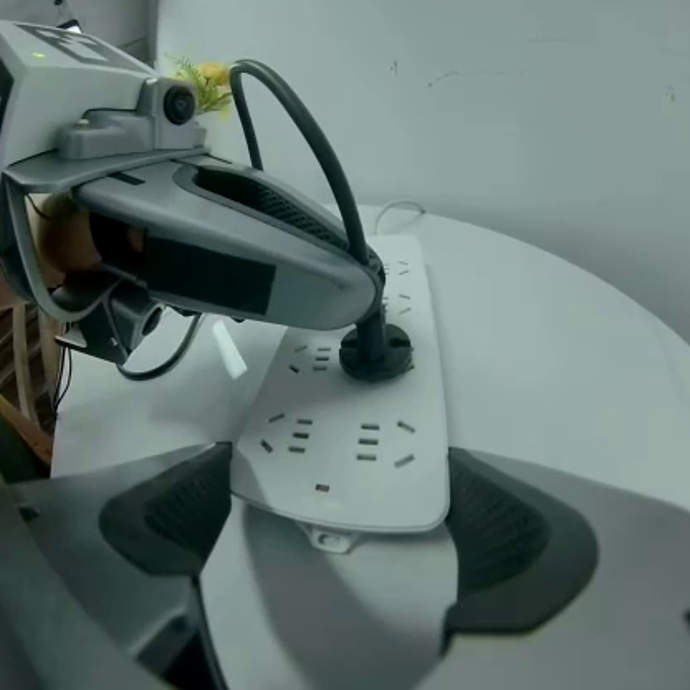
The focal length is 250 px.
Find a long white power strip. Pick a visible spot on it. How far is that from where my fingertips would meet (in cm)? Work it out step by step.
Where the fingertips would meet: pixel (316, 445), depth ≈ 10.7 cm
Long white power strip: pixel (336, 454), depth ≈ 9.5 cm
Ahead = object depth − fingertip depth = 9.5 − 10.7 = -1.2 cm
Right of the fingertips ≈ 0.9 cm
Down from the fingertips ≈ -0.2 cm
Straight-line distance = √(ahead² + right² + down²) = √((-1.2)² + 0.9² + (-0.2)²) = 1.5 cm
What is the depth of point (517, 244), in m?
0.238
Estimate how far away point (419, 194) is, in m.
0.354
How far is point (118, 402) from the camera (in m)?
0.186
